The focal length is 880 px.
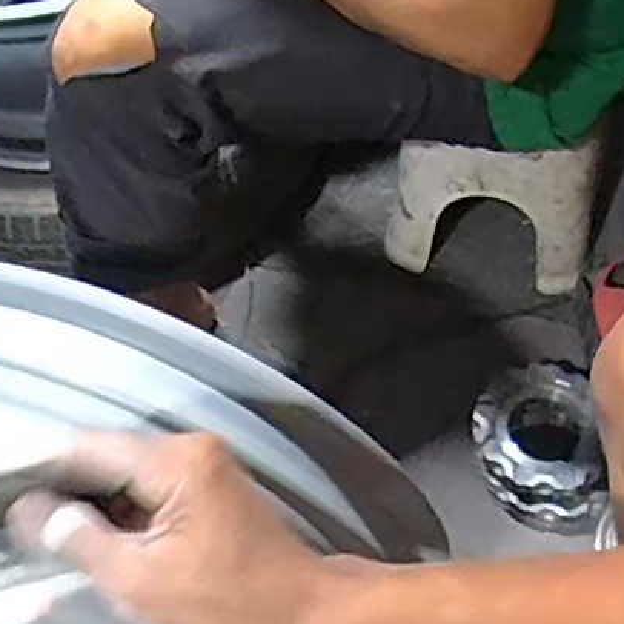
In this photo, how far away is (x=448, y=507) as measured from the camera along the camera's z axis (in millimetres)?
871

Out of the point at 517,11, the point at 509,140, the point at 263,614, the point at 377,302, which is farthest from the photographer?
the point at 377,302

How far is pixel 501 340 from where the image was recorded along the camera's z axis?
3.089ft

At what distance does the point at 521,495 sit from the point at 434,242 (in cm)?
30.5

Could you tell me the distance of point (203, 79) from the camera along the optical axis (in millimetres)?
622

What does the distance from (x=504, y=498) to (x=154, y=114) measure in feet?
1.576

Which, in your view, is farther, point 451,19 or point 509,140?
point 509,140

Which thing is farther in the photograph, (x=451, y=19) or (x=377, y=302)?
(x=377, y=302)

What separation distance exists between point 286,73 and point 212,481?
0.375m

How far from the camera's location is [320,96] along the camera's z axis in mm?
692

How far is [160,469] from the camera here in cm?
36.4

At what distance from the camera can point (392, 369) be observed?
2.994 feet

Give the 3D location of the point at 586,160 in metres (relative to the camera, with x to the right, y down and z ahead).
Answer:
(0.281, -0.155, 0.874)

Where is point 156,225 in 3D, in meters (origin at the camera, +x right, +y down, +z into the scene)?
(-0.127, -0.073, 0.731)

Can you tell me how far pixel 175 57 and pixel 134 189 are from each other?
12.3 cm

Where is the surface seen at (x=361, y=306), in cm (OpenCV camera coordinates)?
(5.7, -0.8, 97.8)

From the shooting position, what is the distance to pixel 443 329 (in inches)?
37.08

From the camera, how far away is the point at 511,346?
0.938 m

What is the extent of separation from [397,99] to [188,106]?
0.186 metres

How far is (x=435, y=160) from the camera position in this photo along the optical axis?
90.6 cm

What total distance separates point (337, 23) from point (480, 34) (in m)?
0.128

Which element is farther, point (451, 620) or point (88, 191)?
point (88, 191)

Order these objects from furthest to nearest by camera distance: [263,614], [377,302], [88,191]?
[377,302] → [88,191] → [263,614]
